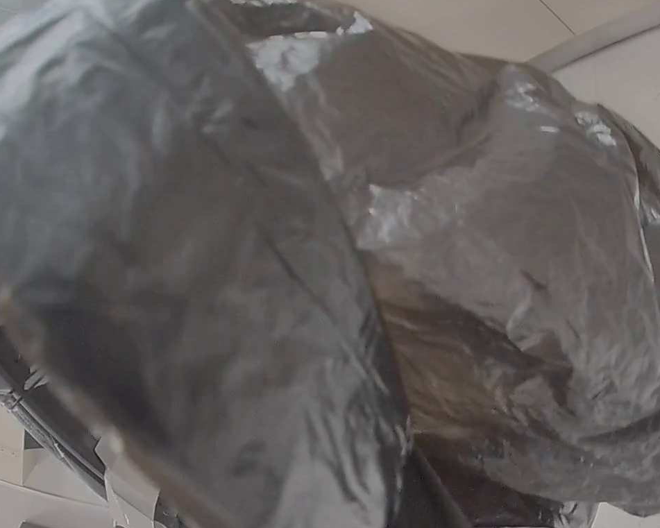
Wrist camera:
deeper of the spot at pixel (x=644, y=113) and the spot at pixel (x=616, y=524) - the spot at pixel (x=644, y=113)
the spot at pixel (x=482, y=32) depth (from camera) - 59.2 cm
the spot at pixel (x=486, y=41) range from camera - 61.3 cm
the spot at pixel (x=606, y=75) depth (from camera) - 53.7 cm
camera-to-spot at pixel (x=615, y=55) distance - 51.9 cm
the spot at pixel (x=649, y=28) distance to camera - 44.3 cm
